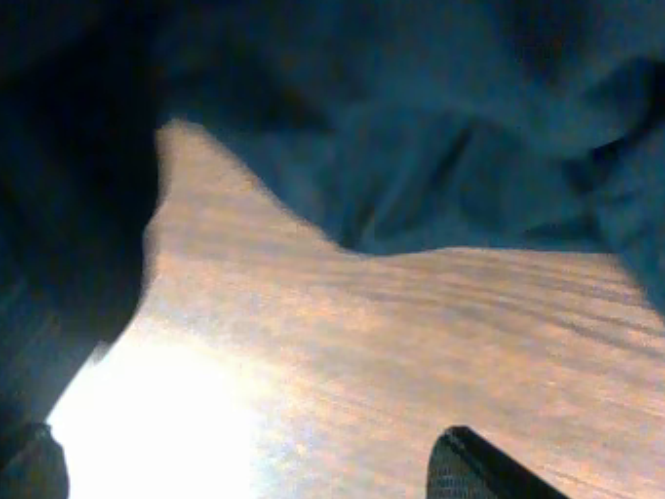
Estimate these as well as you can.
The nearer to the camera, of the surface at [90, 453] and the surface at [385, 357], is the surface at [385, 357].
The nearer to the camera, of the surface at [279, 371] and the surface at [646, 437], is the surface at [646, 437].
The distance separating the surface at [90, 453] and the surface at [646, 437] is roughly 0.34 m.
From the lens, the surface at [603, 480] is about 0.33 m away.
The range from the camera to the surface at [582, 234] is 0.33 m.
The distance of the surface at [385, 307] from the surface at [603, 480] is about 0.14 m.
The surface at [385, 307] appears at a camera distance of 0.37 m.
